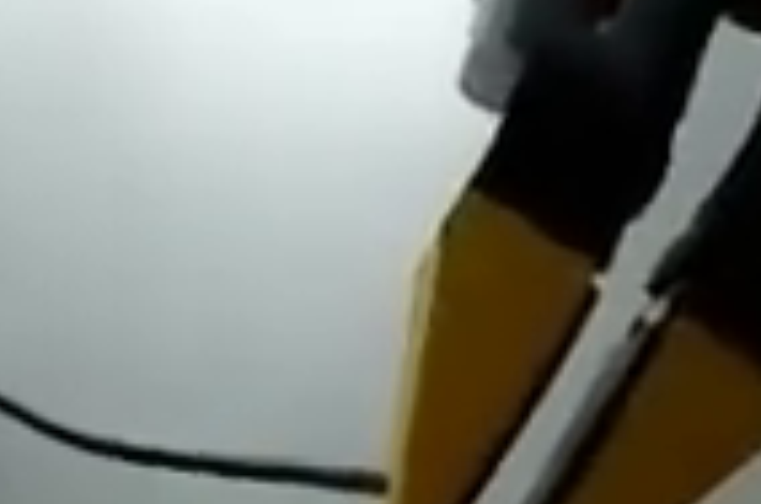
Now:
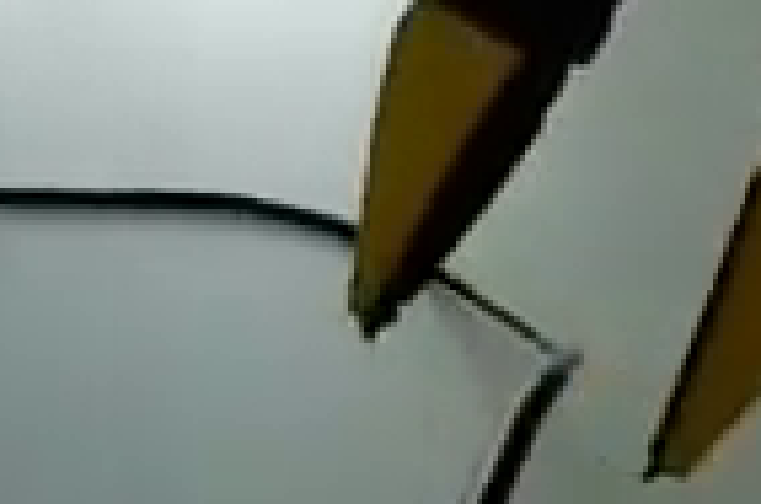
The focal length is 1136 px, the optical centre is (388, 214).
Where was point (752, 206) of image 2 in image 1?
moved
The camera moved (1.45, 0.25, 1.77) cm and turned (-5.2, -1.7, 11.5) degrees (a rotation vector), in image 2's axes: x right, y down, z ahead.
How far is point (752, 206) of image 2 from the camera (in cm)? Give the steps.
In image 1: it moved, so can't triangulate
Depth by eye ≈ 15.5 cm
